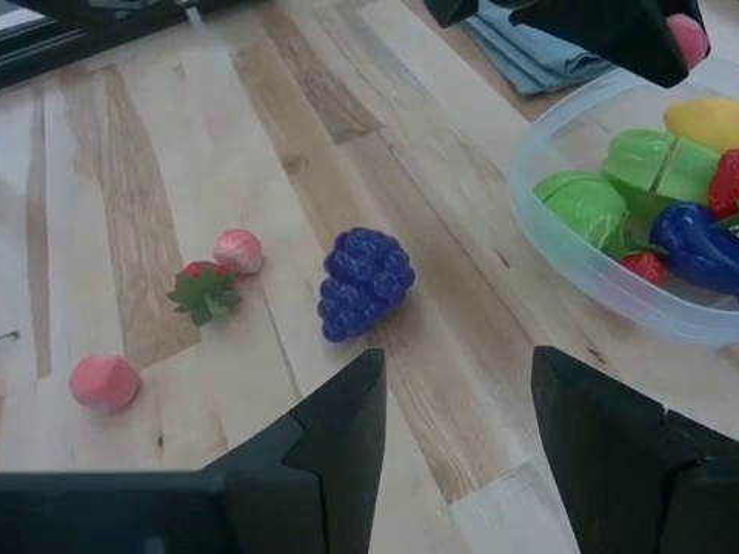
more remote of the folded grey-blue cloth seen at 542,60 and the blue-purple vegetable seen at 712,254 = folded grey-blue cloth
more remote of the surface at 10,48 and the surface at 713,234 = surface at 10,48
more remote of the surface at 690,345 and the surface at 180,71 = surface at 180,71
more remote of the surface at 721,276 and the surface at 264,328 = surface at 264,328
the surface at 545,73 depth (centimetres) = 37.1
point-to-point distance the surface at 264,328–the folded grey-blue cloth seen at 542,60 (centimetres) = 28.6
